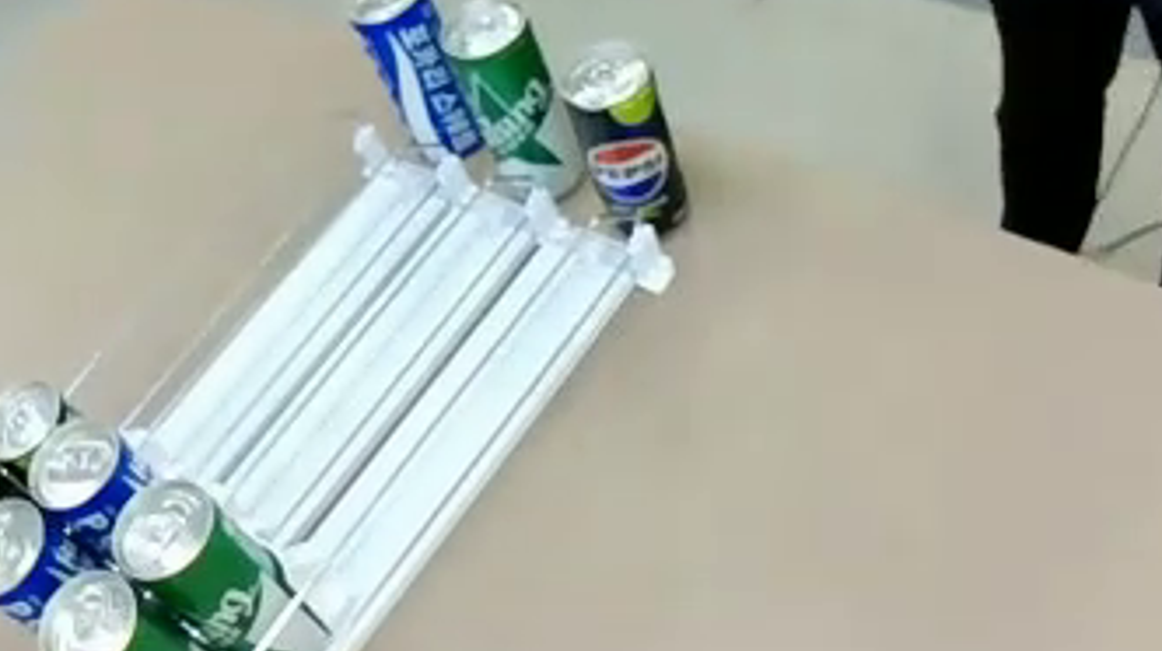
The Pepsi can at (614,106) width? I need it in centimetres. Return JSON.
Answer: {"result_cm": 4.6}
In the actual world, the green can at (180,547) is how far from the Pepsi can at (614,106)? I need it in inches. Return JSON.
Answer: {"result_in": 12.6}
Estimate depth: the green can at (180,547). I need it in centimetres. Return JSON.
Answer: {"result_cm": 54.9}
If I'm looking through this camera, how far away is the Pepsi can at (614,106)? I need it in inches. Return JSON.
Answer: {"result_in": 26.3}
